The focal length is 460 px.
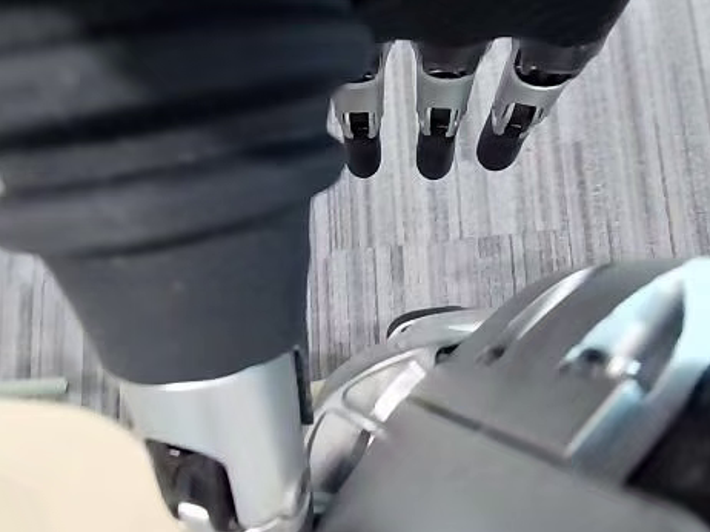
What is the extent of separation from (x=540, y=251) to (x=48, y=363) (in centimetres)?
66.7

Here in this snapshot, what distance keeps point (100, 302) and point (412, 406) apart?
83mm

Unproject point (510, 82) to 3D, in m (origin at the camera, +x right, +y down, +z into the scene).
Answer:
(0.046, -0.054, 0.138)

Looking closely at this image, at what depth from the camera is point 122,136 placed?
4.2 cm

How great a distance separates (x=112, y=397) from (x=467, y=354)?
24.19 inches

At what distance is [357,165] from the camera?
164 millimetres

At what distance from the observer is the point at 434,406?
0.11 m

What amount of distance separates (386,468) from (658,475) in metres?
0.06

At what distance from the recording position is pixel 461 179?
59.0 centimetres

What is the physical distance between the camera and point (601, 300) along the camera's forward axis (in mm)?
110

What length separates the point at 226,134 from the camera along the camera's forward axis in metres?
0.04

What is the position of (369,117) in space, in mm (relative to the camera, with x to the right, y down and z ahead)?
(4, -44, 141)

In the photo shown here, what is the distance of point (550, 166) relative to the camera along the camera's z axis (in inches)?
22.46

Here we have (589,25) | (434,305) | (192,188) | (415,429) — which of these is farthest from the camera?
(434,305)

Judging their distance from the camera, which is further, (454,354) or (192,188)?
(454,354)

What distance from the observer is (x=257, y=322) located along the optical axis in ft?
0.18

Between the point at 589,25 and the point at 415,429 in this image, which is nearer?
the point at 589,25

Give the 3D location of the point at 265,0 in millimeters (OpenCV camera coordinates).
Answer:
(-8, -23, 42)

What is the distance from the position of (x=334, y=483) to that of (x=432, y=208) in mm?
509

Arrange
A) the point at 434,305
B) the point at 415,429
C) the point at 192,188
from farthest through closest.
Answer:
the point at 434,305
the point at 415,429
the point at 192,188

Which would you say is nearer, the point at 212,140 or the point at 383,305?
the point at 212,140

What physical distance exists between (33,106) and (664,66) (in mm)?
702

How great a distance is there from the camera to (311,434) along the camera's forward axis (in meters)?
0.12
